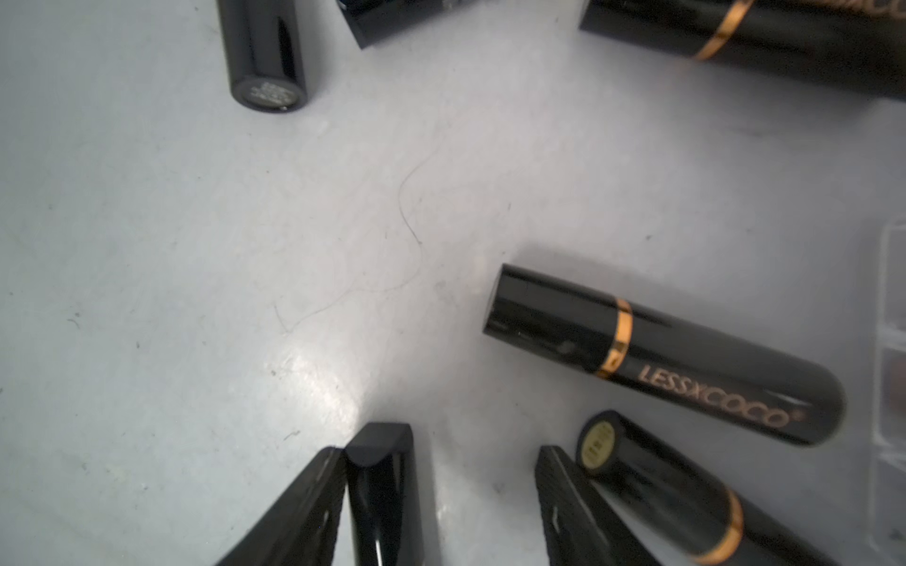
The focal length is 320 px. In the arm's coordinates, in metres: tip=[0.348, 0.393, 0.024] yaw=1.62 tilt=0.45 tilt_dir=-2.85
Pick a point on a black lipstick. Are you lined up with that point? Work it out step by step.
Black lipstick: pixel (385, 484)
Where the gripper would land: (443, 455)
Error right in the picture: about -0.014 m
Error up in the picture: about 0.001 m
Picture right, in the arm's axes = (cos(yaw), sin(yaw)) = (cos(1.62), sin(1.62)) = (-0.049, 0.999)
Picture up, in the arm's axes = (-sin(yaw), cos(yaw)) = (-0.999, -0.049)
Move = error right * picture right + error up * picture up = -0.014 * (-0.049, 0.999) + 0.001 * (-0.999, -0.049) = (0.000, -0.014) m
New position = tip + move = (0.348, 0.393) + (0.000, -0.014) = (0.348, 0.379) m
Length of the move = sqrt(0.000^2 + (-0.014)^2) = 0.014 m
Lined up (within 0.02 m)? 0.014 < 0.02, so yes
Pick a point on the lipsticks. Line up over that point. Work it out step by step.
Lipsticks: pixel (661, 357)
Where the gripper would land: (443, 455)
Error right in the picture: about 0.052 m
Error up in the picture: about 0.035 m
Picture right, in the arm's axes = (cos(yaw), sin(yaw)) = (cos(1.62), sin(1.62)) = (-0.049, 0.999)
Picture up, in the arm's axes = (-sin(yaw), cos(yaw)) = (-0.999, -0.049)
Move = error right * picture right + error up * picture up = 0.052 * (-0.049, 0.999) + 0.035 * (-0.999, -0.049) = (-0.038, 0.050) m
New position = tip + move = (0.348, 0.393) + (-0.038, 0.050) = (0.310, 0.443) m
Length of the move = sqrt((-0.038)^2 + 0.050^2) = 0.063 m
Lined up before moving (within 0.02 m)? 0.063 >= 0.02, so no
